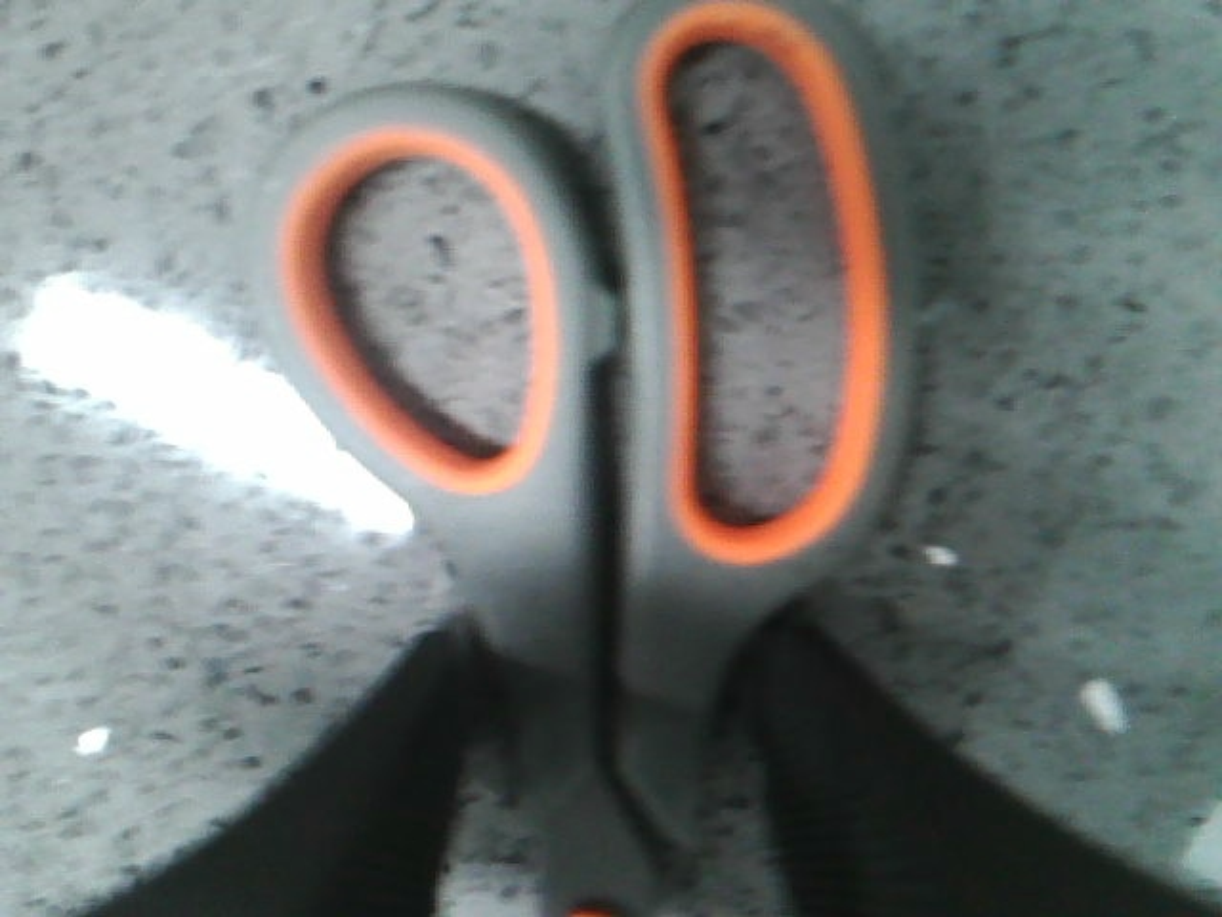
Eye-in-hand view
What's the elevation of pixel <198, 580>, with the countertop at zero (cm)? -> 0.0 cm
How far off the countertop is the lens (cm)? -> 11.9 cm
